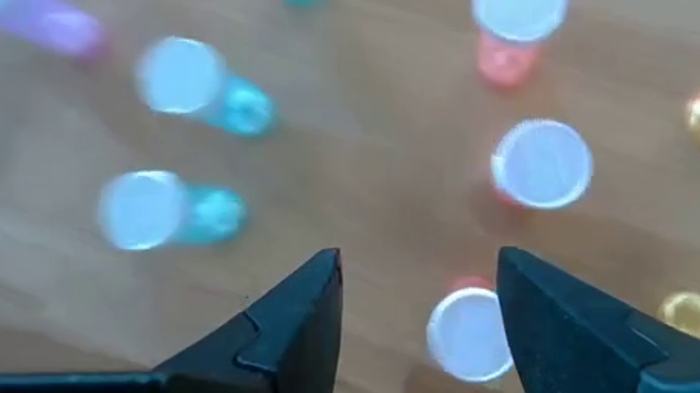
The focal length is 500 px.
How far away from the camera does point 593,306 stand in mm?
74

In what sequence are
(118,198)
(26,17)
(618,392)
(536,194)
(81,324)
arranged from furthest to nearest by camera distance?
(81,324)
(26,17)
(118,198)
(536,194)
(618,392)

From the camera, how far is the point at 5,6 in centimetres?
19.7

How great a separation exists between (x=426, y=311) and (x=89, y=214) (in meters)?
0.322

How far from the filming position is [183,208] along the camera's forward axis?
17.0cm

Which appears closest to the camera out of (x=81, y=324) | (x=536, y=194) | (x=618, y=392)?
(x=618, y=392)

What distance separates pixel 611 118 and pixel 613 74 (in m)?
0.018

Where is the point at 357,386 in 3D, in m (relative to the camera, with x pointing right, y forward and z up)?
(0.006, 0.362, -0.137)

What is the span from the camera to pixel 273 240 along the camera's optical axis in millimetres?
225

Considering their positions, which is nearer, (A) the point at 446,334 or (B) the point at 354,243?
(A) the point at 446,334

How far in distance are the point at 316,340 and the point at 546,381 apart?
39 millimetres

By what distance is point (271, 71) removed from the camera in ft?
0.754

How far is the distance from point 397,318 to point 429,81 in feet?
0.337

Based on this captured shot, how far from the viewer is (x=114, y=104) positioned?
0.248 meters

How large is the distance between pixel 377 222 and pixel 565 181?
0.300ft

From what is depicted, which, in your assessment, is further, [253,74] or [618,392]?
[253,74]

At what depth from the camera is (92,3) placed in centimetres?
25.5

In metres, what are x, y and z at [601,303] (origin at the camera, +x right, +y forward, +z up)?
(0.039, 0.075, -0.017)

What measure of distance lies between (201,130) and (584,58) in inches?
6.81

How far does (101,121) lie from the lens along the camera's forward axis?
9.78 inches

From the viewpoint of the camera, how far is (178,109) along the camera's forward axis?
170 mm

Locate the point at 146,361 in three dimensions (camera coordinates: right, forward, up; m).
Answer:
(-0.157, 0.398, -0.128)

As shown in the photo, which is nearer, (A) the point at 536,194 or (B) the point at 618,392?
(B) the point at 618,392
